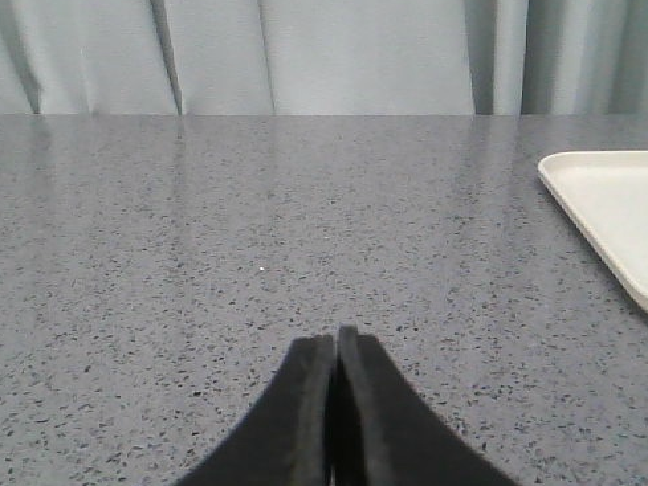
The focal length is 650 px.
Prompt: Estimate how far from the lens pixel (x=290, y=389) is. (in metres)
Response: 0.096 m

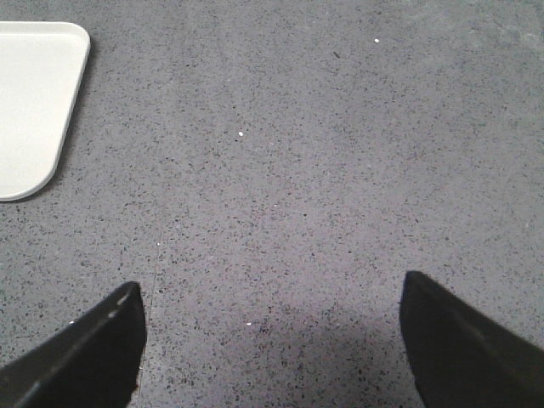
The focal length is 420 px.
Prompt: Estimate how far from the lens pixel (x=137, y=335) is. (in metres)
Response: 0.105 m

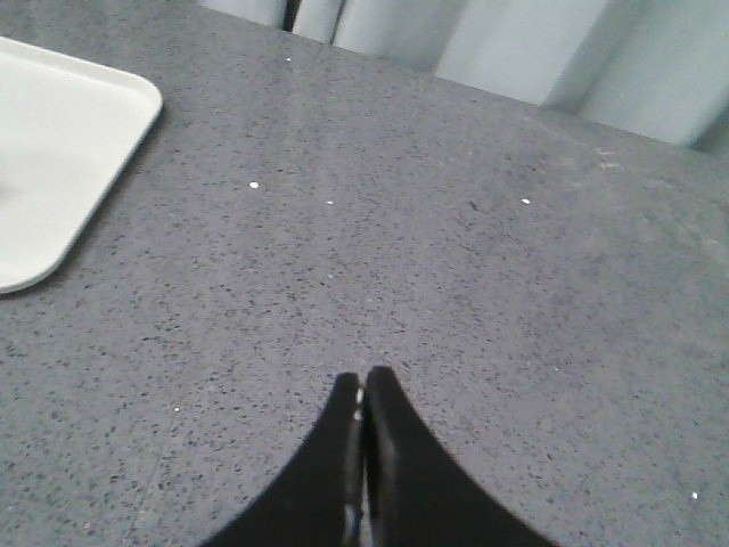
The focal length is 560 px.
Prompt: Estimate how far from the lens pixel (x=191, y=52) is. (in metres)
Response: 0.514 m

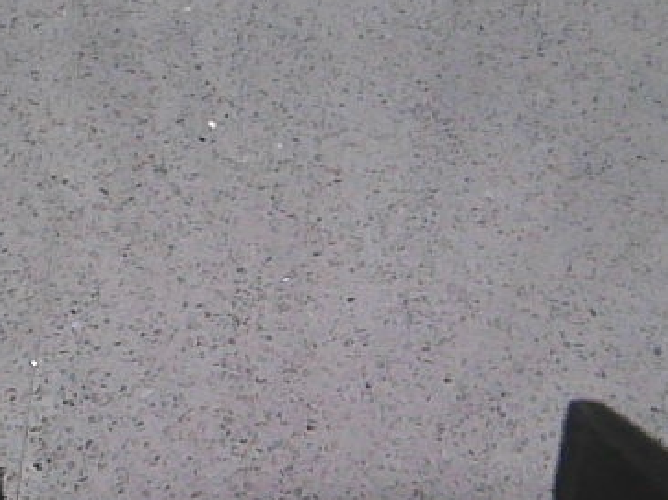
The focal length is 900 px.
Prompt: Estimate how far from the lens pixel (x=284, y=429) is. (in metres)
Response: 0.329 m

